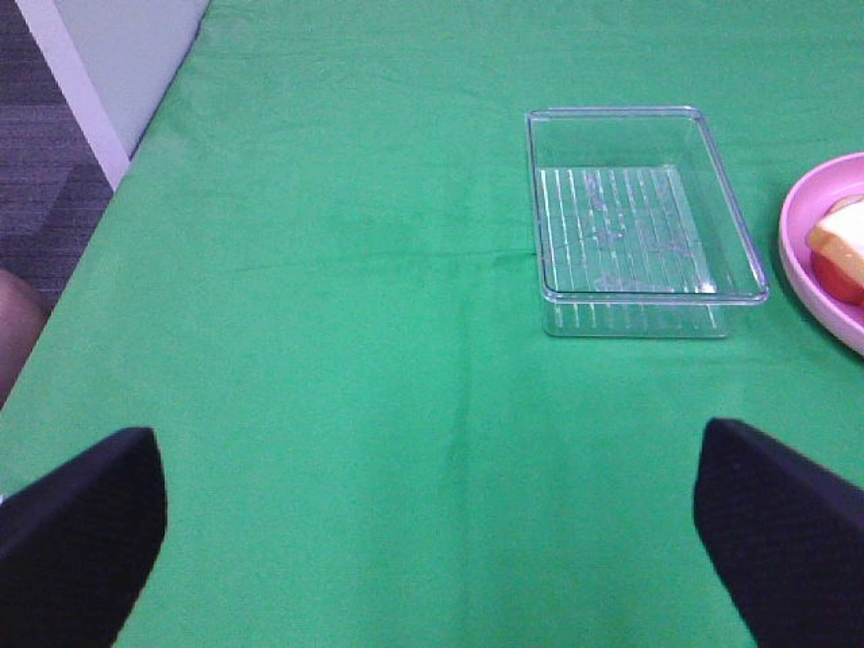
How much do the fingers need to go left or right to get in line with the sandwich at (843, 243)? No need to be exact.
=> Right: 281 mm.
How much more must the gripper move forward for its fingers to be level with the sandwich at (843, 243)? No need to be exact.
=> 327 mm.
